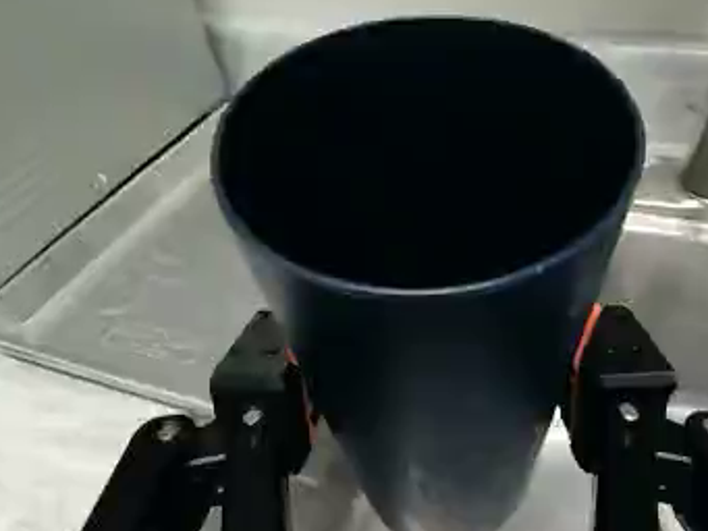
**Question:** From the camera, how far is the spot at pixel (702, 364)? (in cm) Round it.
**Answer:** Approximately 40 cm.

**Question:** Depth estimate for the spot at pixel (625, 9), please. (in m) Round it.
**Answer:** The spot at pixel (625, 9) sits about 0.38 m away.

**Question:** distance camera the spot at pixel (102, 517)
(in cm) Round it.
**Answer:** Somewhere near 12 cm.

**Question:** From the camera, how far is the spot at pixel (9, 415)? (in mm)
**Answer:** That's 356 mm.

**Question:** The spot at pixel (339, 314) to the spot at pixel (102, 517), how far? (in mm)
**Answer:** Close to 75 mm.

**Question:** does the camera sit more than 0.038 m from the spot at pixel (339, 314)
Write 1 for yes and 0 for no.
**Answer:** 1

